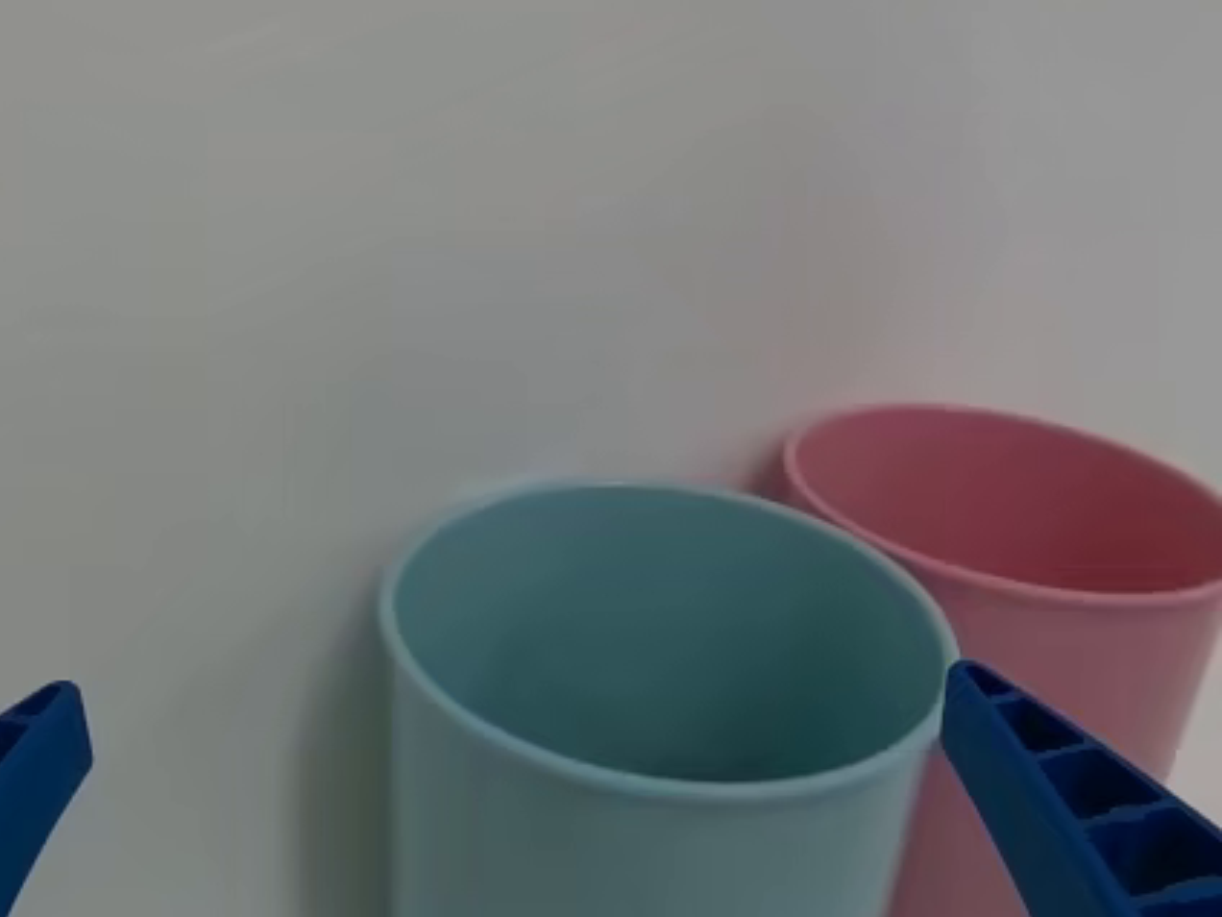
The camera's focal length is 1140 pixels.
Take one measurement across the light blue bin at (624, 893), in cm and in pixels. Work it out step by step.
Actual span ≈ 14.2 cm
Edge pixels: (393, 893), (889, 893)
Span in pixels = 889 - 393 = 496 px
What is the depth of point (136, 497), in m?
0.320
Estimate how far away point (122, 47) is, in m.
0.284
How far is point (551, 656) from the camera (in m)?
0.408
